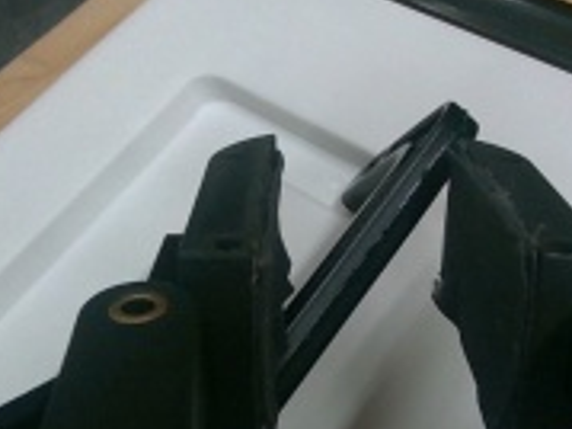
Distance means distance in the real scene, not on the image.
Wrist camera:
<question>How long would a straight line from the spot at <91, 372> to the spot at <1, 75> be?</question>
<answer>371 mm</answer>
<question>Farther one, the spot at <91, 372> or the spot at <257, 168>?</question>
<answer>the spot at <257, 168></answer>
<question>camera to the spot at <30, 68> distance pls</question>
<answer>392 mm</answer>
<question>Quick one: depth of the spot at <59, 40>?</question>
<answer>401 mm</answer>
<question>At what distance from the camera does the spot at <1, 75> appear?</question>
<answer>393 mm</answer>
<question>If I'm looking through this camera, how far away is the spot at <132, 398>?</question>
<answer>61 mm</answer>
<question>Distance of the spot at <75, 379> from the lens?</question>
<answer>63 mm</answer>
